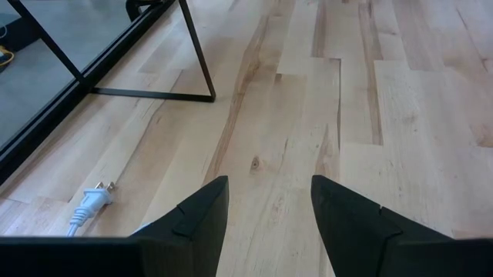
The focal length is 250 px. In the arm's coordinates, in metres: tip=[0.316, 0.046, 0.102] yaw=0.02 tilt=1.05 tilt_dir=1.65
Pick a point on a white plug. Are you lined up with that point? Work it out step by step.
White plug: pixel (98, 197)
Spot straight below the gripper: (277, 258)
Offset right in the image ≈ -0.164 m
Offset up in the image ≈ 0.053 m
Image right, in the arm's axes = (cos(yaw), sin(yaw)) = (cos(0.02), sin(0.02)) = (1.000, 0.020)
Image up, in the arm's axes = (-sin(yaw), cos(yaw)) = (-0.020, 1.000)
Move = offset right × image right + offset up × image up = -0.164 × (1.000, 0.020) + 0.053 × (-0.020, 1.000) = (-0.165, 0.050) m
New position = tip + move = (0.316, 0.046) + (-0.165, 0.050) = (0.151, 0.096) m
Distance to move = √((-0.165)² + 0.050²) = 0.172 m
Lined up (within 0.02 m)? 0.172 ≥ 0.02, so no
